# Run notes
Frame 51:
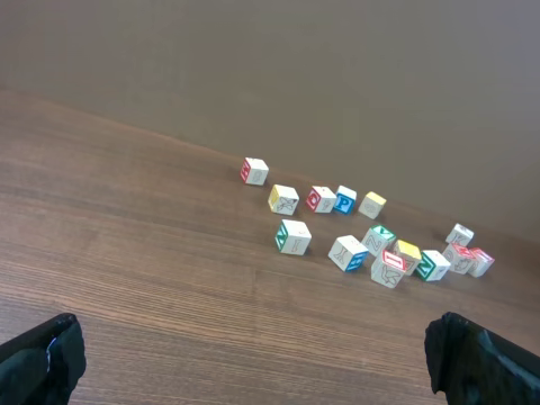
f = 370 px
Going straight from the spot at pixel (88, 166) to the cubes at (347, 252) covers 33.6 centimeters.
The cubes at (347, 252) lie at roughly 43.4 centimeters from the camera.
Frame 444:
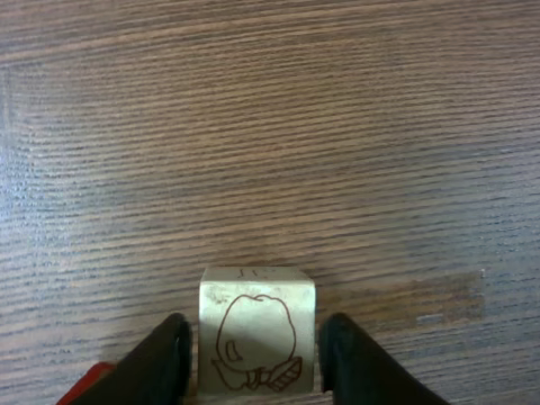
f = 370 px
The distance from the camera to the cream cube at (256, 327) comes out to 9.2 centimeters.
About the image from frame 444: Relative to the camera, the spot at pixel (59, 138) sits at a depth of 12.0 centimeters.
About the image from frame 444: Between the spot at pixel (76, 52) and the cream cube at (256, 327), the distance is 10.7 centimeters.
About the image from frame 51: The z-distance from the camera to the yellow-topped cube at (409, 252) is 47.7 centimeters.
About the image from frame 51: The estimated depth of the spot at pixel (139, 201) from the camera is 42.4 centimeters.
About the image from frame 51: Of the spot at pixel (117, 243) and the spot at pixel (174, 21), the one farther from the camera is the spot at pixel (174, 21).
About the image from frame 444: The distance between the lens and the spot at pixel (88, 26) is 12.2 centimeters.
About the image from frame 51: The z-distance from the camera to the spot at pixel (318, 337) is 33.7 centimeters.
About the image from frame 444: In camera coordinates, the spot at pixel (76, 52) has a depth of 12.1 centimeters.
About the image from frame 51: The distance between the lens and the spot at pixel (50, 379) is 8.1 centimeters.
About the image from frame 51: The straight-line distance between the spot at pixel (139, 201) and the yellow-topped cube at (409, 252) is 34.5 centimeters.
